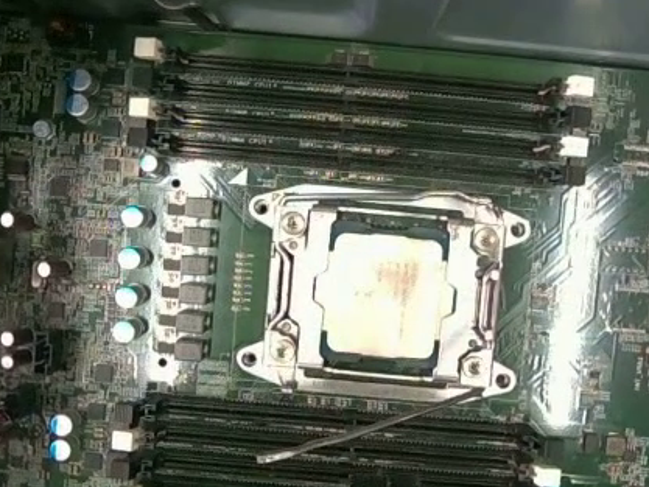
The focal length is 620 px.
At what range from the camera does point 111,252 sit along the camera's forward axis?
0.233 metres

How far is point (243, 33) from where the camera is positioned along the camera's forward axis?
0.231m

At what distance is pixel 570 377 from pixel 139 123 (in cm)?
18.2

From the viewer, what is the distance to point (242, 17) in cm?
22.5

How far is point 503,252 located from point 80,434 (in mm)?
173

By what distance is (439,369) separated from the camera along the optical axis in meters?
0.221

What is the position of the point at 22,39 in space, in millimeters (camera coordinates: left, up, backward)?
(112, 76, -234)

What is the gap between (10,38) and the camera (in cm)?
23.5

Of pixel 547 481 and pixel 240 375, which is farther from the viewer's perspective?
pixel 240 375

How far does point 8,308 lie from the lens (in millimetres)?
234

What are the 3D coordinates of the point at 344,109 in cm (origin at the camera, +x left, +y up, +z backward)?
(-0.8, 4.9, -22.8)

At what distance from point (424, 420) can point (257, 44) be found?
5.99 inches

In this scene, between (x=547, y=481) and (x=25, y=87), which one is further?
(x=25, y=87)

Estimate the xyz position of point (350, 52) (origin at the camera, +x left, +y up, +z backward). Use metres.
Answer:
(-0.010, 0.070, -0.229)

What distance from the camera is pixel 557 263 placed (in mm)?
227

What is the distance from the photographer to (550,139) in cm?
21.8

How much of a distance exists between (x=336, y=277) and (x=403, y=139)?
5.7 centimetres

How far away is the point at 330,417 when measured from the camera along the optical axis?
228 millimetres

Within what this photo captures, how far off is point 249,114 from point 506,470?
163 millimetres

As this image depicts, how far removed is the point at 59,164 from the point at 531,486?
20.9cm

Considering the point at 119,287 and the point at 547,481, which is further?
the point at 119,287
